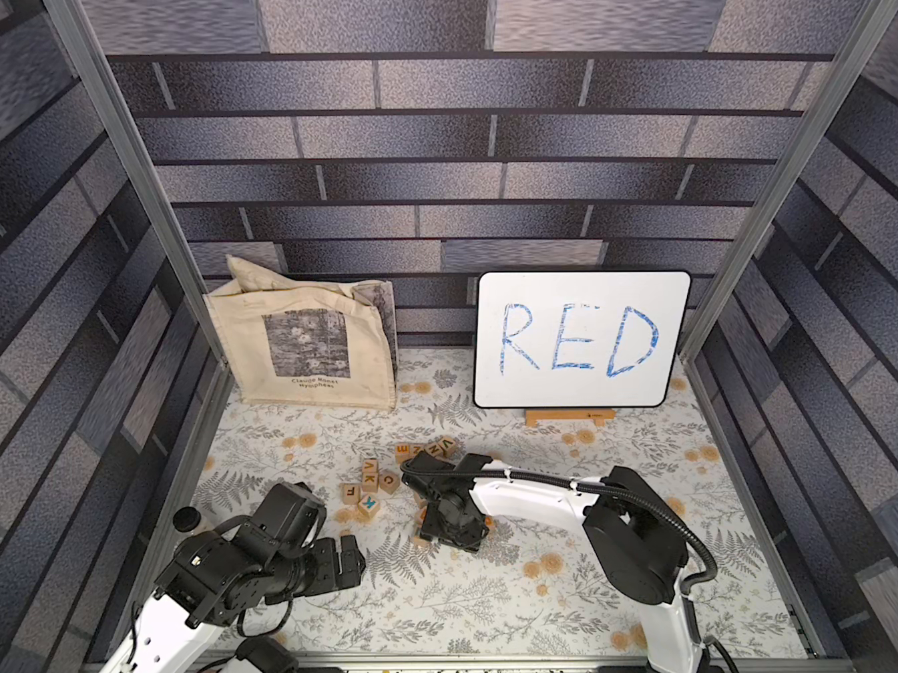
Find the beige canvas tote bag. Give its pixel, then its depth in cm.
(319, 344), 102.2 cm
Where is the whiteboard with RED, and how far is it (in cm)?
(545, 339), 98.3 cm
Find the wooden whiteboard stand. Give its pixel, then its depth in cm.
(532, 416), 106.8 cm
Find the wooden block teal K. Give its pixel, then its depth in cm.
(368, 505), 93.2 cm
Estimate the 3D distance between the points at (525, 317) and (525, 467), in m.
0.313
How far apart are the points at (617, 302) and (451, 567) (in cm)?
60.2
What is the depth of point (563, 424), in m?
1.092
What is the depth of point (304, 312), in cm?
97.7
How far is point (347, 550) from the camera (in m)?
0.643
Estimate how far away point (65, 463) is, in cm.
73.1
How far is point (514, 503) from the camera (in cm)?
61.4
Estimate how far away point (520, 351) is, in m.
0.998
